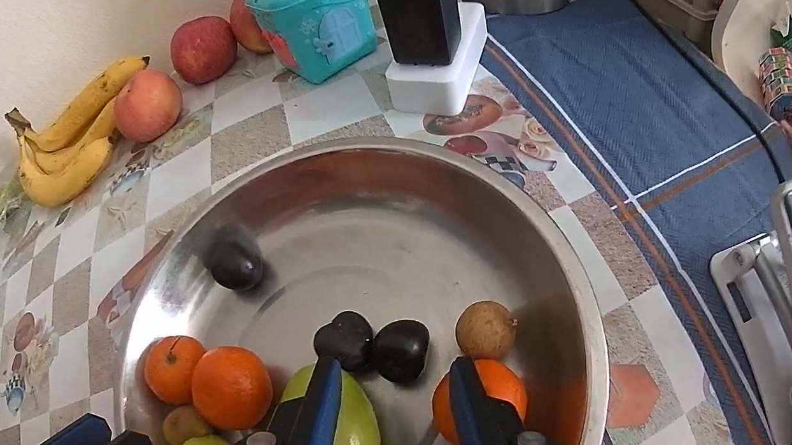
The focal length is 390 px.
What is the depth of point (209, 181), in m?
0.261
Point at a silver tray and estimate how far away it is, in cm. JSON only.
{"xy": [381, 228], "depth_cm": 20.7}
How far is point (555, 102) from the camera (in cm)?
22.7
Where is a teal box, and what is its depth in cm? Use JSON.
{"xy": [310, 10], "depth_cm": 22.8}
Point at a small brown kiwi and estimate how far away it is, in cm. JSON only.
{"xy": [483, 331], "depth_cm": 15.0}
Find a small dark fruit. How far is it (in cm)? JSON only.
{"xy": [346, 337], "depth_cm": 16.5}
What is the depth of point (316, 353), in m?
0.170
